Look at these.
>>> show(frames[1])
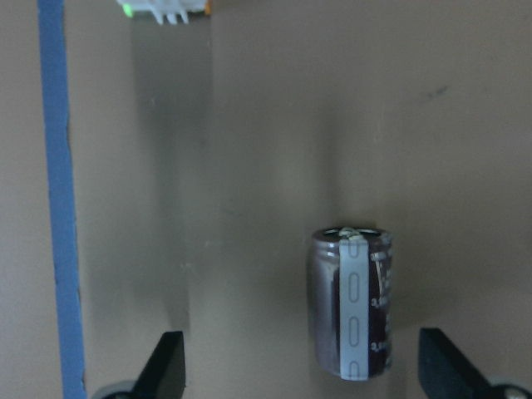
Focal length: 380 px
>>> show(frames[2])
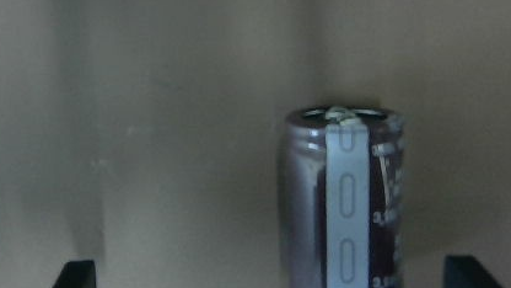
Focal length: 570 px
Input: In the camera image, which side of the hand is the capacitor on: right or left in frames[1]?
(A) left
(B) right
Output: B
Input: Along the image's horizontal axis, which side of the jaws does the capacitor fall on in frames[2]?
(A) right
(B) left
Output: A
